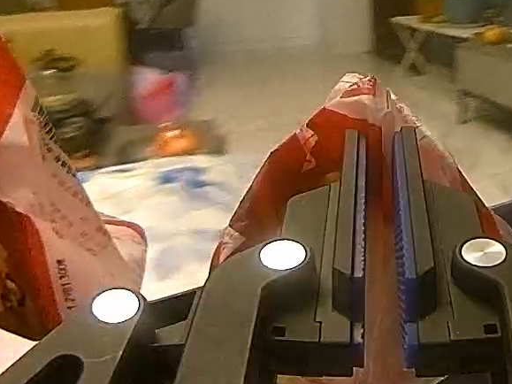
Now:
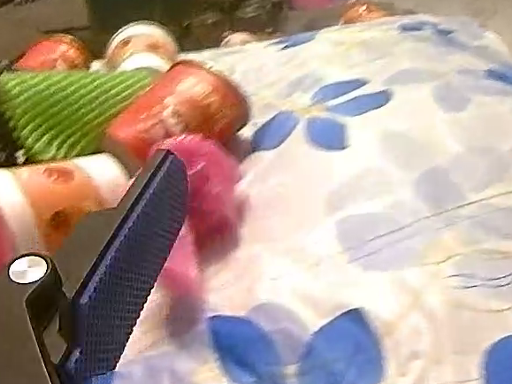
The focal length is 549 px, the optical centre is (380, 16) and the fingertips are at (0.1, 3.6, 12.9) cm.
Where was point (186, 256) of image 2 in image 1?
out of view
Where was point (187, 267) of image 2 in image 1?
out of view
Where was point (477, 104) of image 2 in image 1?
[185, 274]
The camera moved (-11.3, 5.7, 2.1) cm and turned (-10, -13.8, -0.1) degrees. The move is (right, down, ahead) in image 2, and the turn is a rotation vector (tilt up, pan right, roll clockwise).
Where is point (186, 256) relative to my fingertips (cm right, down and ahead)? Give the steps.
Match in image 1: out of view, so can't triangulate
Estimated depth ≈ 22.8 cm
Right of the camera ≈ -9.1 cm
Down from the camera ≈ 11.2 cm
Offset = (right, down, depth) − fingertips = (-9.1, 11.2, 22.8) − (0.1, 3.6, 12.9) = (-9.2, 7.6, 9.9) cm
Is that point where the fingertips would close? no
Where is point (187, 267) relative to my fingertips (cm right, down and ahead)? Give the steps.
Match in image 1: out of view, so can't triangulate
Estimated depth ≈ 22.6 cm
Right of the camera ≈ -9.0 cm
Down from the camera ≈ 11.7 cm
Offset = (right, down, depth) − fingertips = (-9.0, 11.7, 22.6) − (0.1, 3.6, 12.9) = (-9.1, 8.1, 9.7) cm
Is that point where the fingertips would close? no
